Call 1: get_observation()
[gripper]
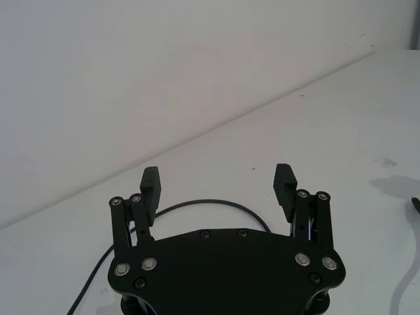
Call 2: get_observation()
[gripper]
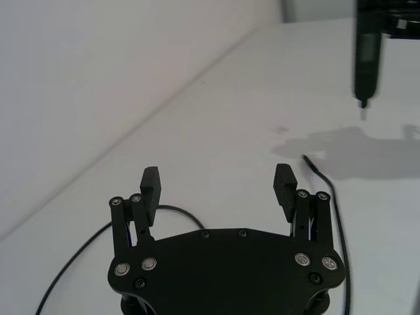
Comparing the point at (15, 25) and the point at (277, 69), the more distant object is the point at (277, 69).
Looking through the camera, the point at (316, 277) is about 96 mm away.
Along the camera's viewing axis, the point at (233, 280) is 95 mm out.
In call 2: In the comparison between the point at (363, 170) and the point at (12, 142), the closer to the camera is the point at (363, 170).
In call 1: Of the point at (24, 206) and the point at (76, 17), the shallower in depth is the point at (76, 17).
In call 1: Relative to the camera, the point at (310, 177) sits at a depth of 379 mm.
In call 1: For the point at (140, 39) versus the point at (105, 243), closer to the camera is the point at (105, 243).
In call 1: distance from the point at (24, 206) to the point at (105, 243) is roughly 183 mm
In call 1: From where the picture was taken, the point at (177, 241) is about 112 mm away.
